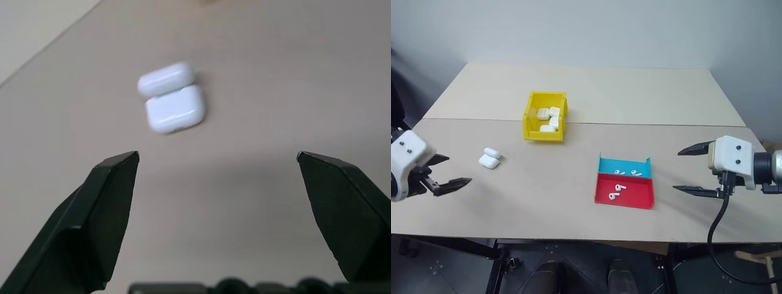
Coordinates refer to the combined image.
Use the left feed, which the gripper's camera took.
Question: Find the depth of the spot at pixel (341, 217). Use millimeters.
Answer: 74 millimeters

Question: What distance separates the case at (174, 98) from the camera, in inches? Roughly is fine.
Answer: 8 inches

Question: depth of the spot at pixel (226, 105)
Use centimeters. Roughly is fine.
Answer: 18 centimeters

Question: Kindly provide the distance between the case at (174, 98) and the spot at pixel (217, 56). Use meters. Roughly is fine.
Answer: 0.05 meters

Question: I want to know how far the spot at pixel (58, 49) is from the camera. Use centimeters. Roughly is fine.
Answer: 25 centimeters

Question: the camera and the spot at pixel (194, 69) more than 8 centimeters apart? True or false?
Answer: true

